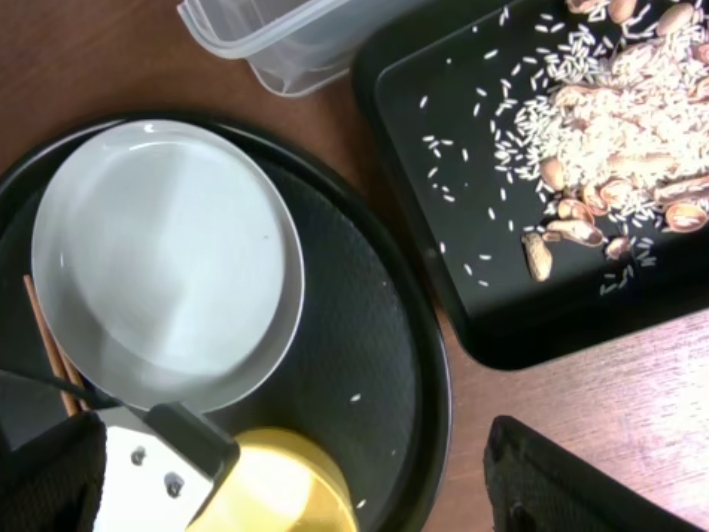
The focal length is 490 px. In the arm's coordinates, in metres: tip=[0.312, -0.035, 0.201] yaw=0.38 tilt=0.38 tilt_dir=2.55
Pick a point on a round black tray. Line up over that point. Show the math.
Round black tray: at (353, 391)
Where the gripper would land: (367, 282)
Error right in the picture ≈ -0.006 m
Error up in the picture ≈ -0.070 m
Picture right, in the arm's axes = (cos(yaw), sin(yaw)) = (cos(0.38), sin(0.38)) = (0.929, 0.371)
Picture up, in the arm's axes = (-sin(yaw), cos(yaw)) = (-0.371, 0.929)
Move = error right × picture right + error up × picture up = -0.006 × (0.929, 0.371) + (-0.070) × (-0.371, 0.929) = (0.020, -0.067) m
Goal = tip + move = (0.312, -0.035) + (0.020, -0.067) = (0.332, -0.102) m
Distance to move = √(0.020² + (-0.067)²) = 0.070 m
Lined up already (within 0.02 m)? 0.070 ≥ 0.02, so no
